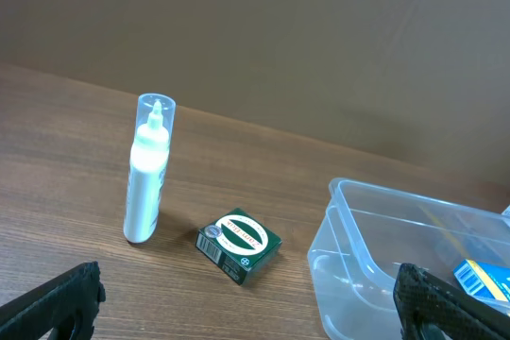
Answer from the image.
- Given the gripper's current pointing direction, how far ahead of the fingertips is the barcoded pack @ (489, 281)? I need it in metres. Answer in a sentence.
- Counting only the direction the gripper points, the barcoded pack @ (489, 281) is ahead of the jaw tips by 0.181 metres.
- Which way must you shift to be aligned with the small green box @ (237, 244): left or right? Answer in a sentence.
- Relative to my fingers, the small green box @ (237, 244) is on my left.
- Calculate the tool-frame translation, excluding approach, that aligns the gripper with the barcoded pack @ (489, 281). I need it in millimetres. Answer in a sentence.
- Move the gripper 270 millimetres to the right and 190 millimetres down.
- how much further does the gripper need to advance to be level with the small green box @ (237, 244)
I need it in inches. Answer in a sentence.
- The approach-axis offset between the TCP and the small green box @ (237, 244) is 6.5 inches.
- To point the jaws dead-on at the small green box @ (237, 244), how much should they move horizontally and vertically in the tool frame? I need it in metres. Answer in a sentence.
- The gripper should go 0.012 metres to the left and 0.122 metres down.
